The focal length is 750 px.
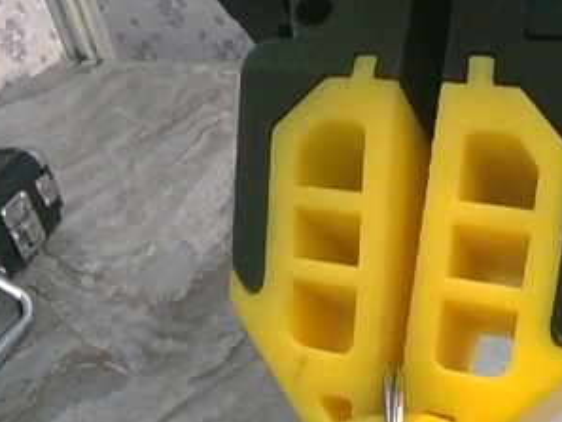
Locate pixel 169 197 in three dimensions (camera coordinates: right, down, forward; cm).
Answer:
(-8.2, -1.0, 57.2)

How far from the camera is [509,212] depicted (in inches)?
3.87

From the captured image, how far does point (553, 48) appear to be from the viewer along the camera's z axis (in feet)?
0.31

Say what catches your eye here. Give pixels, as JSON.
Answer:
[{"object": "keyring", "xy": [390, 405]}]

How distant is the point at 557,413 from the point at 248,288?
0.05 meters

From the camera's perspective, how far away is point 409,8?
109mm

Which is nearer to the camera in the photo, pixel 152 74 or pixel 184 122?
pixel 184 122

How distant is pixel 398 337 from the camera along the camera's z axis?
110 mm

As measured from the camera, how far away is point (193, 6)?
0.86 metres

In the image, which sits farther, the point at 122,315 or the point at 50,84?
the point at 50,84

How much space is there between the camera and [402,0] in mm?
110

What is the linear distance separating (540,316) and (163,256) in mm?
430

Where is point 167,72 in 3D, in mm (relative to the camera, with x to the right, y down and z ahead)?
(-116, -143, 783)

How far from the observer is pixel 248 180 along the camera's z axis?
11.6 centimetres

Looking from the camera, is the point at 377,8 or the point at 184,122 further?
the point at 184,122

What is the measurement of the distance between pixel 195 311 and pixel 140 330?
33mm

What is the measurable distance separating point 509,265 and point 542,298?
0.01 m

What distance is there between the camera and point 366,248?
0.11 metres
